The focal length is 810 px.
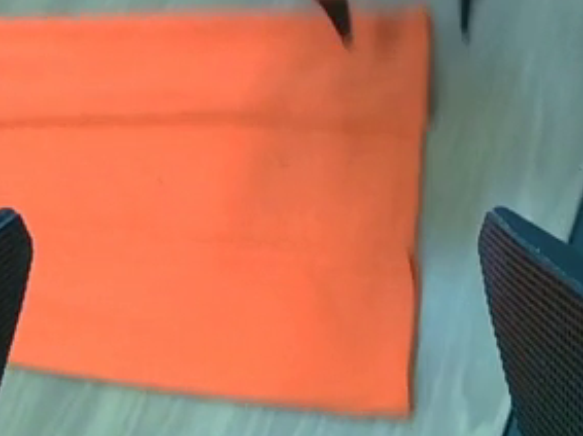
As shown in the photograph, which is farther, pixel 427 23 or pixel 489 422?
pixel 427 23

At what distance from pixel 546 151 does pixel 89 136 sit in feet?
0.963

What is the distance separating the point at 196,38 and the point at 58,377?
0.235 meters

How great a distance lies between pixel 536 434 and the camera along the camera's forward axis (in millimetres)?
124

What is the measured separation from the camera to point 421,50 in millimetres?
494

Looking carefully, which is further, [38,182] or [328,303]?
[38,182]

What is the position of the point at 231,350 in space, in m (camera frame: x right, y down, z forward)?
(-0.034, 0.074, 0.470)

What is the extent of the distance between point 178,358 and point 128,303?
47 millimetres

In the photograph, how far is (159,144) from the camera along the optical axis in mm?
525

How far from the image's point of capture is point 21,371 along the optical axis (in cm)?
50.2

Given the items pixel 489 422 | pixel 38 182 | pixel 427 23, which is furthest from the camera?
pixel 38 182

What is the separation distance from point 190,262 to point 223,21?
166mm

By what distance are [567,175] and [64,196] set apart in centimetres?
31.3

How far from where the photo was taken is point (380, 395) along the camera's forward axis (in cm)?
44.1

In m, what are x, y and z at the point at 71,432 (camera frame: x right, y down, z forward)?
(-0.128, 0.124, 0.483)

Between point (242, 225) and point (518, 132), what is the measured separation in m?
0.173

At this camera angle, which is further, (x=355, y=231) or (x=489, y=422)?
(x=355, y=231)

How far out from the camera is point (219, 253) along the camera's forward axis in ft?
1.611

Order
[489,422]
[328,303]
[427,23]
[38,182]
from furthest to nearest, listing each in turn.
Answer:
[38,182]
[427,23]
[328,303]
[489,422]

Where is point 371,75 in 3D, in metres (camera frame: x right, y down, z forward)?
(0.050, -0.090, 0.497)

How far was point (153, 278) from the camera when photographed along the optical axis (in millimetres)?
495

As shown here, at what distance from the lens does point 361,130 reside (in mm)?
493

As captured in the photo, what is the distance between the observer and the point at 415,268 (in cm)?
45.9
